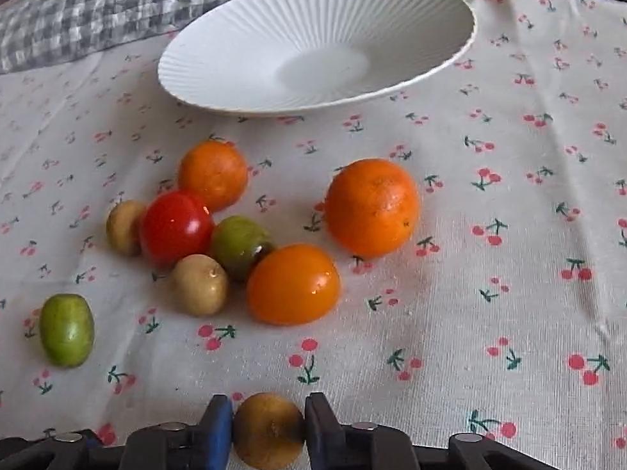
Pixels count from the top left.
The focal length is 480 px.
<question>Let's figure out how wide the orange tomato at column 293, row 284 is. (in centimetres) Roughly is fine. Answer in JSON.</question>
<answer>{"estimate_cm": 4}</answer>
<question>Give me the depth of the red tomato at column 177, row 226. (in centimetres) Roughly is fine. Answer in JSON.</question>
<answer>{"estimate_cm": 22}</answer>
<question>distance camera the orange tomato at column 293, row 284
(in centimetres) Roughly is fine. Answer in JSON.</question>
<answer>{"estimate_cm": 19}</answer>
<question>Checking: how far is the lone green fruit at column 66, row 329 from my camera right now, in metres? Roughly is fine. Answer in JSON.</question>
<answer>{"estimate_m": 0.20}</answer>
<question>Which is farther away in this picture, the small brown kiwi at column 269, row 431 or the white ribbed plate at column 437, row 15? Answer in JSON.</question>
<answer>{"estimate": "white ribbed plate"}</answer>
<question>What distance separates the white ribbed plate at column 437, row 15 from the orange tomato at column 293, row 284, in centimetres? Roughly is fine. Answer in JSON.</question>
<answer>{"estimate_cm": 23}</answer>
